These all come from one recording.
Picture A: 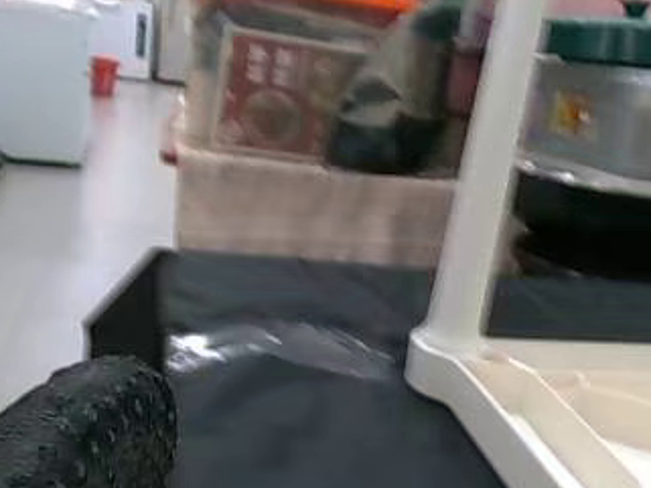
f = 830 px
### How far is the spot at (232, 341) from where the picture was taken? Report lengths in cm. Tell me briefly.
Around 55.1cm.

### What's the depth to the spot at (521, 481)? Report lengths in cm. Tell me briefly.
Roughly 40.9cm from the viewpoint.

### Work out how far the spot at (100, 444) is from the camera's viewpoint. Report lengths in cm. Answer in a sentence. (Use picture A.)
The depth is 7.9cm.

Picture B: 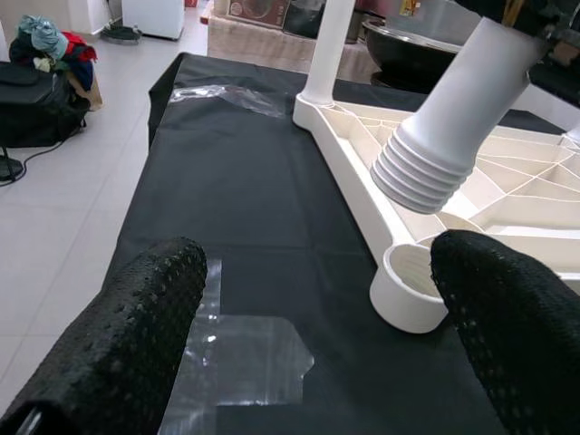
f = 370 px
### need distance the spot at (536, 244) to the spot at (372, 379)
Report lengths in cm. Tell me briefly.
~17.9cm

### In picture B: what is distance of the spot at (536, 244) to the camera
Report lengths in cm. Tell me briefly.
Around 28.2cm.

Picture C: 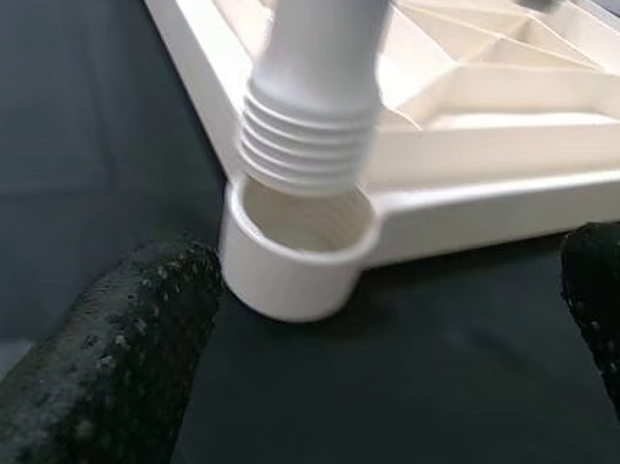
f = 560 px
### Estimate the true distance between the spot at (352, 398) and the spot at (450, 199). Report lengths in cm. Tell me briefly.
Close to 8.2cm.

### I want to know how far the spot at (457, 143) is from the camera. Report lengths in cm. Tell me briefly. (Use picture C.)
Maybe 25.1cm.

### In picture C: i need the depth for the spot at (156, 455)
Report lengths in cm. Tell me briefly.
Roughly 7.4cm from the viewpoint.

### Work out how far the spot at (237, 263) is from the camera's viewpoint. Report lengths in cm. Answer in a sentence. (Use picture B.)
It's 25.0cm away.

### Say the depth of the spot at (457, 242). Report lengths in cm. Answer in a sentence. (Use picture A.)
It's 50.0cm away.

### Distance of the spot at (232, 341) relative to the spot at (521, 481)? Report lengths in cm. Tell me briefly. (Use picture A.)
roughly 22.2cm

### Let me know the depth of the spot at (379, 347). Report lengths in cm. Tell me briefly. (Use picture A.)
57.5cm.

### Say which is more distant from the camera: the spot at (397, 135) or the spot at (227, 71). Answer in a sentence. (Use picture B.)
It would be the spot at (227, 71).

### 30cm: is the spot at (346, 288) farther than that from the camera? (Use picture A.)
Yep

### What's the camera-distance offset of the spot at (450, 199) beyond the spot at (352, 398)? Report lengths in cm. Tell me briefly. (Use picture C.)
About 3.1cm further away.

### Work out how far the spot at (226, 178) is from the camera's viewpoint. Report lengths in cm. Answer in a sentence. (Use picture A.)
I'd say 114.0cm.

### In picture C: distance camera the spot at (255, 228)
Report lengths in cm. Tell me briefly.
18.0cm, roughly.

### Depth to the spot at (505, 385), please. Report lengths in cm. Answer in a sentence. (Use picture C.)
It's 19.6cm away.

